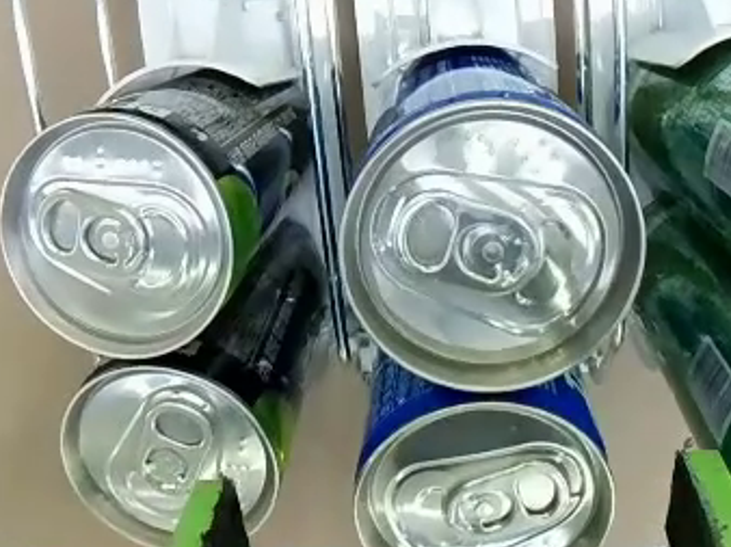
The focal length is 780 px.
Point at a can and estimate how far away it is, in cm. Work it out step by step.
Pixel: (492, 228)
Opposite edges: (439, 381), (549, 94)
Apparent size = sqrt((549 - 439)^2 + (381 - 94)^2) = 307 px
Physical size ≈ 5.3 cm
Distance = focal length * physical size / apparent size = 780 * 5.3 / 307 = 13.5 cm
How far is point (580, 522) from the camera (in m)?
0.149
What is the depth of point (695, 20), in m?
0.240
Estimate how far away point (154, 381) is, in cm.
16.2
